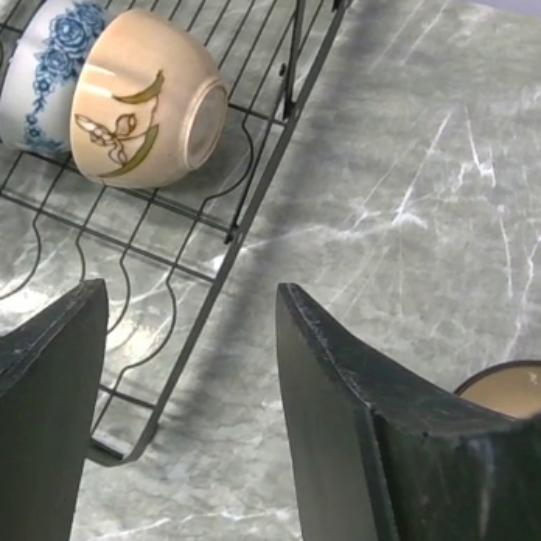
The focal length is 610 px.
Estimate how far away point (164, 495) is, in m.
0.390
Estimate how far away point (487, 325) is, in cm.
40.9
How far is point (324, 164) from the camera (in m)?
0.455
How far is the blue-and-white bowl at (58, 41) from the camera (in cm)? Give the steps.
Actual size ≈ 4.0 cm
Opposite edges: (13, 57), (78, 77)
Size in pixels = √((78 - 13)² + (77 - 57)²) = 68 px
Distance = focal length × actual size / size in pixels = 610 × 4.0 / 68 = 35.9 cm
